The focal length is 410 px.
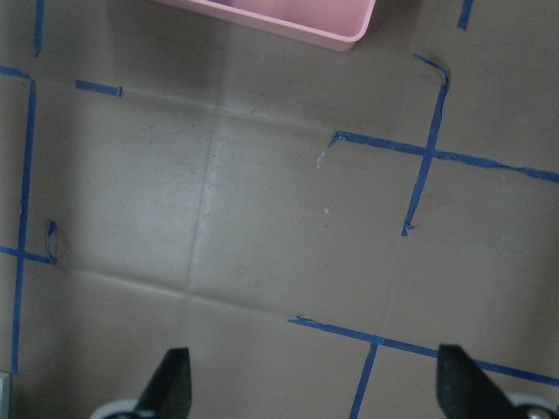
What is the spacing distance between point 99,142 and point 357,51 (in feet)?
1.093

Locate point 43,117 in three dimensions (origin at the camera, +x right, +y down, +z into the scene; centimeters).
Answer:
(-30.3, -11.7, 51.6)

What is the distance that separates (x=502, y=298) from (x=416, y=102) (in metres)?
0.254

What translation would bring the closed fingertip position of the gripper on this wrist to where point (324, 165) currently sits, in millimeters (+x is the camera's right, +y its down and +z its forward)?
(39, -110, 320)

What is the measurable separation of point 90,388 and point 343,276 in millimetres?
400

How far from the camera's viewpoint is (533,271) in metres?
0.471

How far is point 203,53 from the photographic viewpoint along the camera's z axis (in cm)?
47.4

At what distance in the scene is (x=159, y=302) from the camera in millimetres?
542

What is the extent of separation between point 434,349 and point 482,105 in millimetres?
296

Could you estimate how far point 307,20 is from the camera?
450mm

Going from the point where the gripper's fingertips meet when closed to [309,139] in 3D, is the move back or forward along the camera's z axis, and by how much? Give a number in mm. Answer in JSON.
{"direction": "forward", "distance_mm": 316}

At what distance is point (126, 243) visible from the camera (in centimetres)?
53.2

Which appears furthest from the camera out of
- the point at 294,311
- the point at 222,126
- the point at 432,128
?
the point at 294,311

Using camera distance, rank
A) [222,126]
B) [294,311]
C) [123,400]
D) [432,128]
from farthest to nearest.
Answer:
1. [123,400]
2. [294,311]
3. [222,126]
4. [432,128]

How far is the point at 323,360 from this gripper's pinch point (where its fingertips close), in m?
0.394

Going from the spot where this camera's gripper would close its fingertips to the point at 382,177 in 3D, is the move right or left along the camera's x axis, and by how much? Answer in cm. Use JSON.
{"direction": "right", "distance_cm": 10.6}

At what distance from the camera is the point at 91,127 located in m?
0.510

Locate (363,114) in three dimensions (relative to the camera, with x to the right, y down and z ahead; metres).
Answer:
(0.094, -0.108, 0.463)

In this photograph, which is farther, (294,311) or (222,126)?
(294,311)

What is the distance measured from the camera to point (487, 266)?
0.477 metres

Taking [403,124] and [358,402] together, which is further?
[358,402]

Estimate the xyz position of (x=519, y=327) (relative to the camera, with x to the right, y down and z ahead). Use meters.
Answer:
(0.285, 0.142, 0.485)

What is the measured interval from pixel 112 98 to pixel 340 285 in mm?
363

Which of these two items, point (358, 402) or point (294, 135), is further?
point (358, 402)

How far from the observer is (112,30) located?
48.3cm

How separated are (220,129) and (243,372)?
32.0 cm

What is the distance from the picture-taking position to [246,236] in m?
0.509
